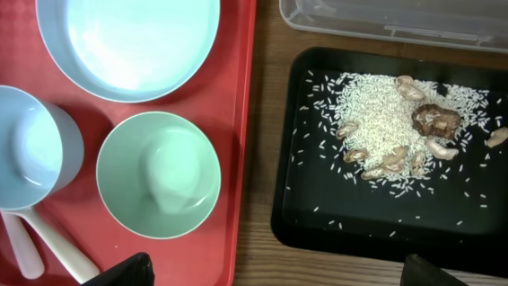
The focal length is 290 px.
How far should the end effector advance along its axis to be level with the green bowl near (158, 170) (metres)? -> 0.208 m
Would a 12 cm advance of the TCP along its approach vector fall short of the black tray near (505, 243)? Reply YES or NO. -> YES
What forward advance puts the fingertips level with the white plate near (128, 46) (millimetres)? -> 252 mm
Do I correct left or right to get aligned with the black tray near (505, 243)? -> right
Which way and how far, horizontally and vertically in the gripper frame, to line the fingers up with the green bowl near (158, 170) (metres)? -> 0.129 m to the left, 0.068 m down
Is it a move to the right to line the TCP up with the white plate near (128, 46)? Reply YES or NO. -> NO
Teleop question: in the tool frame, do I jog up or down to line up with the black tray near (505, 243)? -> down
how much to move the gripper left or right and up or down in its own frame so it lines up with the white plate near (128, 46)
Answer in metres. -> 0.156 m to the left, 0.055 m up
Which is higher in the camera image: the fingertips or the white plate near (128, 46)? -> the white plate near (128, 46)
